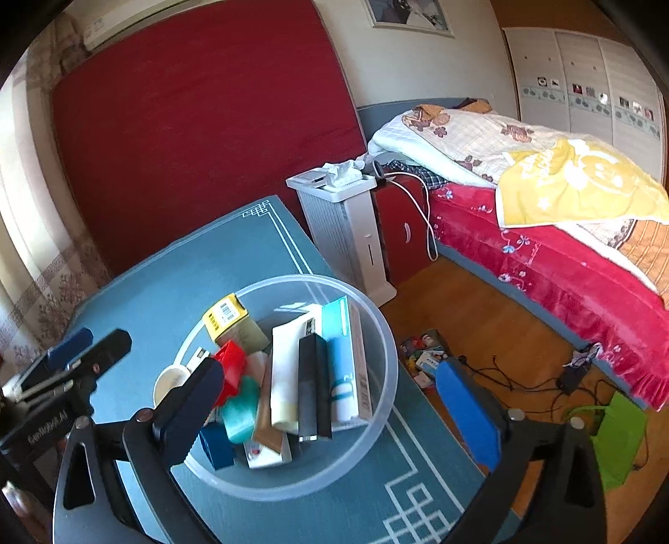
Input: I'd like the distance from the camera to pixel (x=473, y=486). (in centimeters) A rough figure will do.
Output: 12cm.
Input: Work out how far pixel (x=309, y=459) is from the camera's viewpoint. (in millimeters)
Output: 166mm.
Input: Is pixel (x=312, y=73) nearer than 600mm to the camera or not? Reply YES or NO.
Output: NO.
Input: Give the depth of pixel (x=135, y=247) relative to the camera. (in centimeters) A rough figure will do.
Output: 110cm.
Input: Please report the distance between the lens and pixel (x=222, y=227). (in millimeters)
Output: 579mm.
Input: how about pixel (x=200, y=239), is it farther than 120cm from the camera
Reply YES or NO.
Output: NO.
